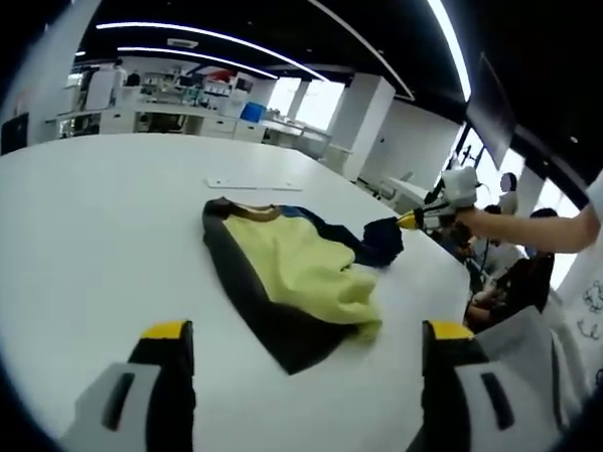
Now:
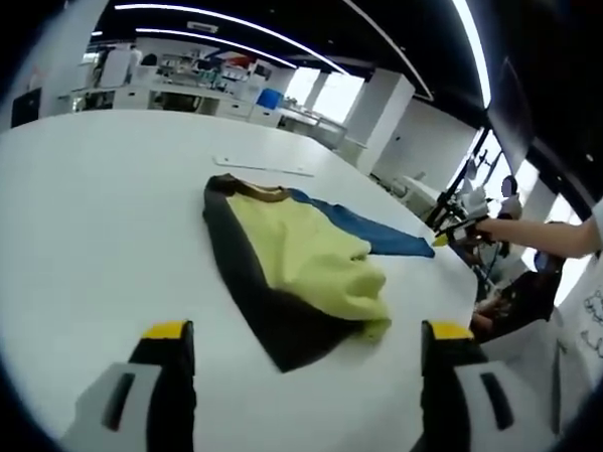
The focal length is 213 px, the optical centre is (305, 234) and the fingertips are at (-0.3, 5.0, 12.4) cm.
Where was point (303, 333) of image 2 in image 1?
[304, 339]
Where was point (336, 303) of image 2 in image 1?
[331, 310]
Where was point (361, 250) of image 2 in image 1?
[348, 259]
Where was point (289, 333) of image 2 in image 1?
[291, 340]
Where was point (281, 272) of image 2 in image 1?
[279, 285]
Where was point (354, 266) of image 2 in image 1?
[344, 276]
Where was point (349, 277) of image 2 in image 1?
[340, 286]
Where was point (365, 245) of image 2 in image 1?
[351, 254]
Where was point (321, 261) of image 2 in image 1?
[313, 272]
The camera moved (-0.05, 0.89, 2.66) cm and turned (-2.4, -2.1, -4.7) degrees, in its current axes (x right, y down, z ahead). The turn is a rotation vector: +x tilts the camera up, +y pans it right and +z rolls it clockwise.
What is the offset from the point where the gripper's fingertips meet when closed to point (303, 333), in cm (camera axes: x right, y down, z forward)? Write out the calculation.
Match in image 1: (304, 339)
Lens distortion: small
With the camera's turn undone = (304, 339) rotated by (2.4, 2.1, 4.7) degrees = (304, 328)
Shift in y = 328 - 333 = -5 px, too small to triangulate
Depth by eye ~ 19.2 cm
Right of the camera ~ -0.2 cm
Down from the camera ~ 9.7 cm
Offset = (right, down, depth) - fingertips = (-0.2, 9.7, 19.2) - (-0.3, 5.0, 12.4) = (0.1, 4.7, 6.8) cm
Would the fingertips close on that exact spot? no
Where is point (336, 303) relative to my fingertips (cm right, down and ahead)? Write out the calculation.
Match in image 1: (331, 310)
Lens distortion: small
With the camera's turn undone = (331, 310) rotated by (2.4, 2.1, 4.7) degrees = (333, 303)
Shift in x = 333 - 336 = -3 px, too small to triangulate
Depth by eye ~ 18.5 cm
Right of the camera ~ 2.9 cm
Down from the camera ~ 6.3 cm
Offset = (right, down, depth) - fingertips = (2.9, 6.3, 18.5) - (-0.3, 5.0, 12.4) = (3.2, 1.3, 6.1) cm
Would the fingertips close on that exact spot? no
